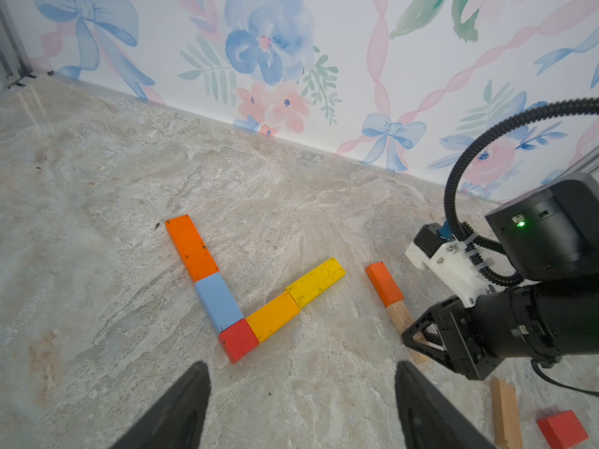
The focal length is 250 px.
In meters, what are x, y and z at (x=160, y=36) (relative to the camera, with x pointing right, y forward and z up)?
(-0.229, 0.422, 0.288)

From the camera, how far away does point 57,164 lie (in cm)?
33.1

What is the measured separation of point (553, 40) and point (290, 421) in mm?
698

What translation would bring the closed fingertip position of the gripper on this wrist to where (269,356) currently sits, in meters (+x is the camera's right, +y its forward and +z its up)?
(-0.035, 0.178, -0.083)

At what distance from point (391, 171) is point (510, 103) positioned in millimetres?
262

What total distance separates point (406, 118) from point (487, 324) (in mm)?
429

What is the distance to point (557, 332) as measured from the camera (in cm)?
19.2

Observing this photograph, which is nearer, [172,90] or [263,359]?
[263,359]

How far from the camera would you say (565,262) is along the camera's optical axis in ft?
0.579

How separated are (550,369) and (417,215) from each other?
30.9 cm

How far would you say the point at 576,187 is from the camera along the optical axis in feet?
0.556

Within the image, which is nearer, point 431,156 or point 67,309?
point 67,309

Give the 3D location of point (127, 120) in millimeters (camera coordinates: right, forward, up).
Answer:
(-279, 416, 158)

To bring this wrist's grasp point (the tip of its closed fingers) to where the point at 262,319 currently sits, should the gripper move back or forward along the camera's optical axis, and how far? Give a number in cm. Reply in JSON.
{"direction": "forward", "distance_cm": 18.4}

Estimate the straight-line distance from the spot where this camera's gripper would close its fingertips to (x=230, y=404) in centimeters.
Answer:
19.1

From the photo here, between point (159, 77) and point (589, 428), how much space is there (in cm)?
85.6

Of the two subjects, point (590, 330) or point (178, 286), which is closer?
point (590, 330)

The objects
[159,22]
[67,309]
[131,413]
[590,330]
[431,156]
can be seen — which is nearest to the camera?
[590,330]

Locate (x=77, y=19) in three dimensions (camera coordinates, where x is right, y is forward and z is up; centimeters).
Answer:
(-34.3, 40.1, 29.8)

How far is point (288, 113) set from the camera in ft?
1.701

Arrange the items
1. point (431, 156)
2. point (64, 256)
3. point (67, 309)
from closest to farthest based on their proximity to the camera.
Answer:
1. point (67, 309)
2. point (64, 256)
3. point (431, 156)

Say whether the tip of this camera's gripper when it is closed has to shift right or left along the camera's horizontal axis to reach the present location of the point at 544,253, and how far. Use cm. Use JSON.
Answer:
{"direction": "right", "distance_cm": 18.2}

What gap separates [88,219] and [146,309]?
0.130 m

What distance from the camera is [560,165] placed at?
0.632 meters

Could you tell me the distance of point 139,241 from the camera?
0.995ft

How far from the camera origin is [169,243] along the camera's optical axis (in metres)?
0.313

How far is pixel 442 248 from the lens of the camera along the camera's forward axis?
278mm
